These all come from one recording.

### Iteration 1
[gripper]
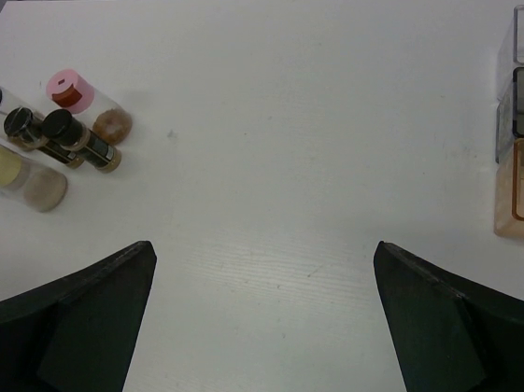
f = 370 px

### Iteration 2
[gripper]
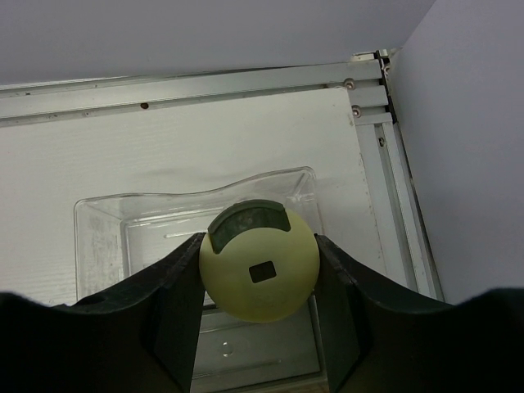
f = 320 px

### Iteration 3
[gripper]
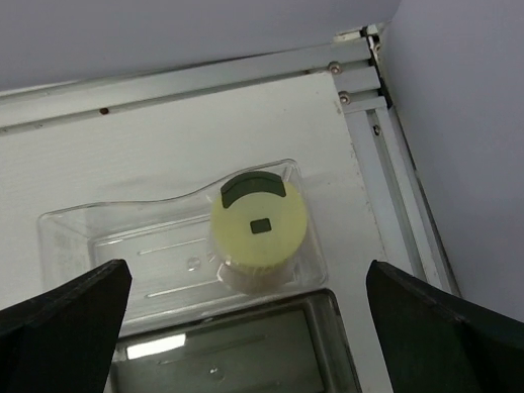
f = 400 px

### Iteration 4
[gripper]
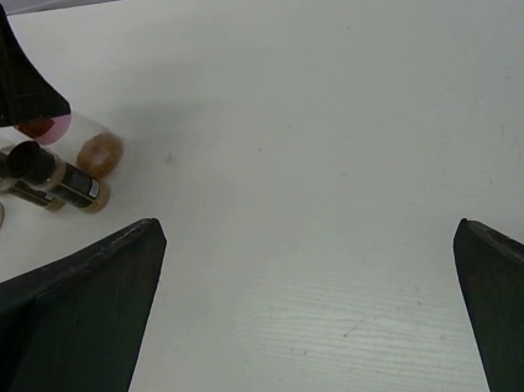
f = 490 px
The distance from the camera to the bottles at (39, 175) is 484 mm.
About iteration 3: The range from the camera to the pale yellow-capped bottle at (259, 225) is 187 mm.
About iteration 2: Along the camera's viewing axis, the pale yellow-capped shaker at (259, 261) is 120 mm out.
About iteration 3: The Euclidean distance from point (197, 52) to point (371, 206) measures 197 mm.
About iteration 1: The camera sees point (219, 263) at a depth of 428 mm.
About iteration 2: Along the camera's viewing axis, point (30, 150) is 279 mm out.
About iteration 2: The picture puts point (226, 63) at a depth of 317 mm.
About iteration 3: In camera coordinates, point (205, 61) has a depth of 359 mm.
